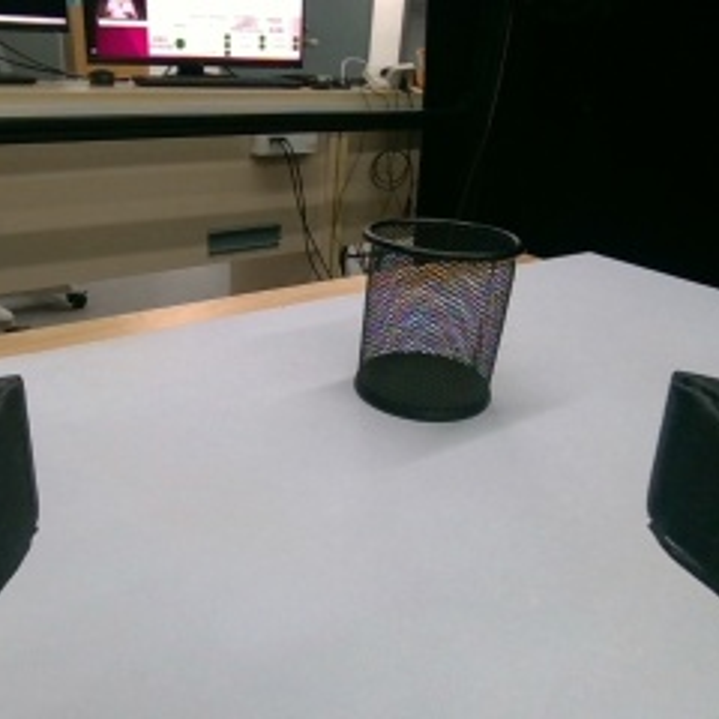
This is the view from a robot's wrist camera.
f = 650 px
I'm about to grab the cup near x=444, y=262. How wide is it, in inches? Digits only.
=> 3.0
